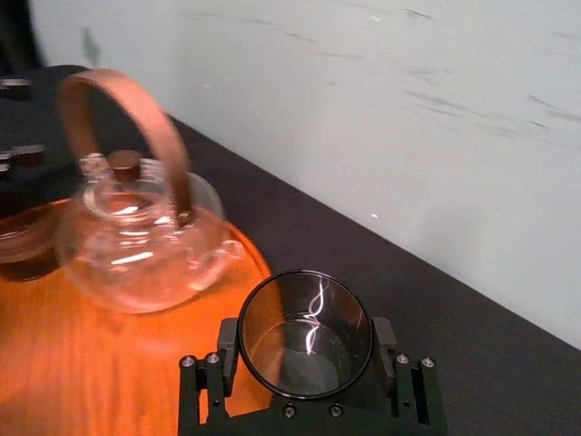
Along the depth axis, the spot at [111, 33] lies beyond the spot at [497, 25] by 376 millimeters.
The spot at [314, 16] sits 349 millimeters from the camera.
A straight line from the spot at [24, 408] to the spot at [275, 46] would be 398 millimeters long.
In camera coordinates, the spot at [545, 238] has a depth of 302 millimeters.
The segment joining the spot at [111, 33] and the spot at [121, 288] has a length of 554 millimeters.
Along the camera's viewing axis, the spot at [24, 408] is 250 millimeters out.
